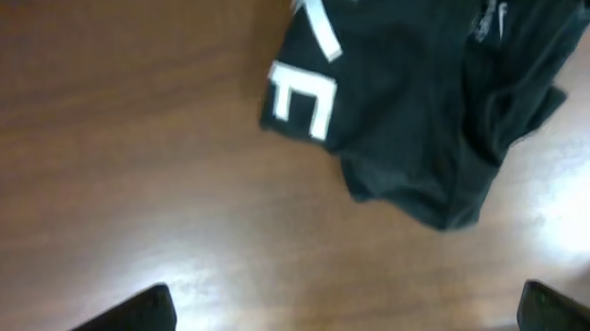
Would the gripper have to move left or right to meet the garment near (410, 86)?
Right

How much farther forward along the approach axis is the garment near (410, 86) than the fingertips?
187 millimeters

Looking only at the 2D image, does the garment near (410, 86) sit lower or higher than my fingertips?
Higher

